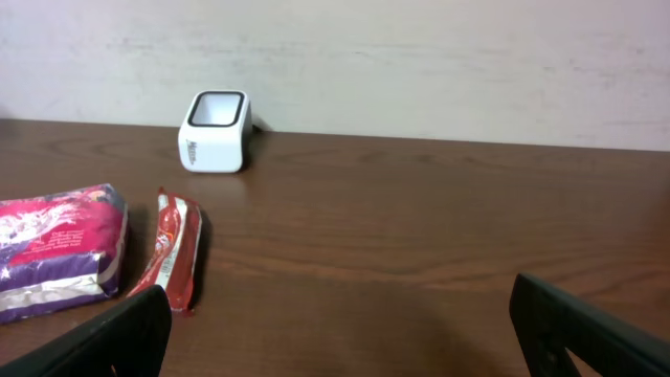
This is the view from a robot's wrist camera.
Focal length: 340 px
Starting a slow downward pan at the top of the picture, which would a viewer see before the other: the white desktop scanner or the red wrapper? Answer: the white desktop scanner
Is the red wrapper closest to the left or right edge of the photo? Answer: left
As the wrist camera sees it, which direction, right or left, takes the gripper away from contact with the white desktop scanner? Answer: right
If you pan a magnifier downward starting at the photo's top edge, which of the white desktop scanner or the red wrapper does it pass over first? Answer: the white desktop scanner
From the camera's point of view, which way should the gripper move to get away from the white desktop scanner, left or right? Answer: right
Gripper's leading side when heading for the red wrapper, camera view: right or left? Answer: left
